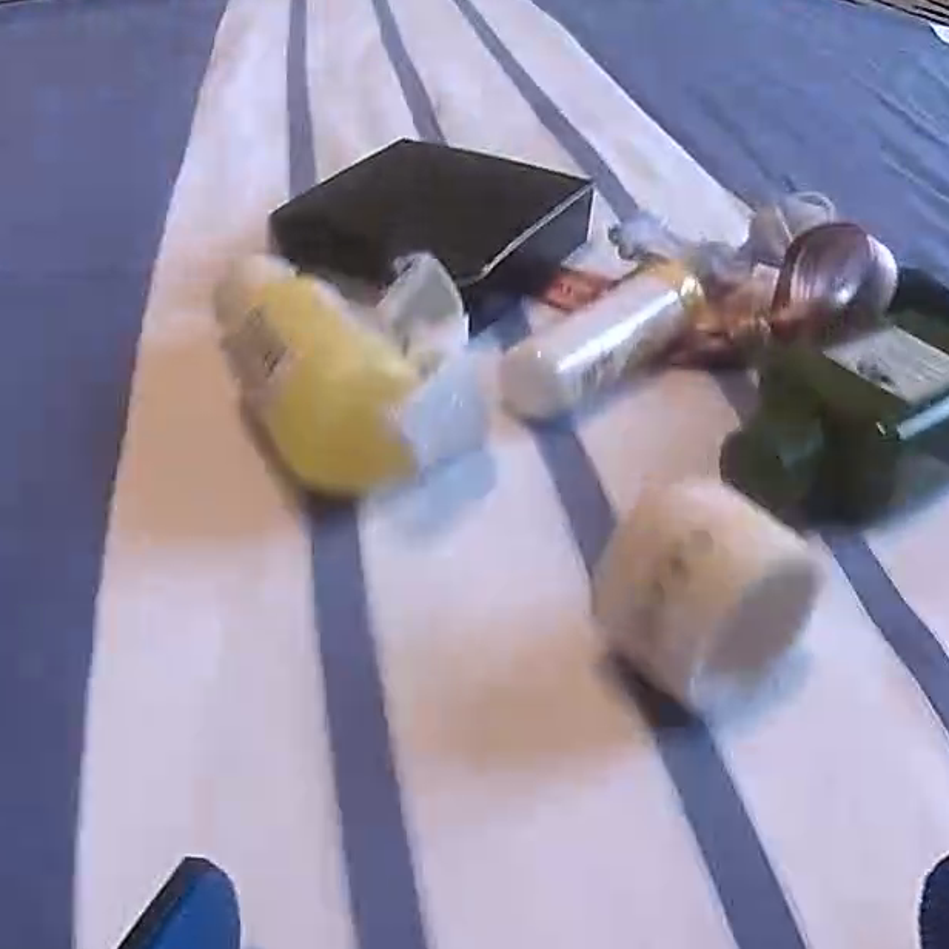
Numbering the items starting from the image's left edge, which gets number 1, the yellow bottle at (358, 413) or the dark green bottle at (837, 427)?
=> the yellow bottle
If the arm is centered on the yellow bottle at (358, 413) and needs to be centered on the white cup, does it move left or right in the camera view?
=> right
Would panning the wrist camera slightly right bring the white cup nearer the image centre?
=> yes
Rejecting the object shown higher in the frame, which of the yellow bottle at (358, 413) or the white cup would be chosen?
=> the white cup
